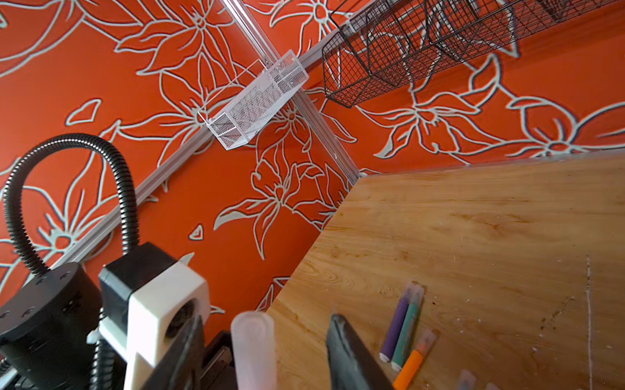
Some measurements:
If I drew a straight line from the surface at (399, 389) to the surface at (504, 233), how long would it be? Straight line: 29.0 cm.
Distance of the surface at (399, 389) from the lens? About 44.9 cm.
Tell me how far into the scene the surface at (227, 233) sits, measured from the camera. About 75.2 cm from the camera.
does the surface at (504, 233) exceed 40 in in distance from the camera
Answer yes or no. no
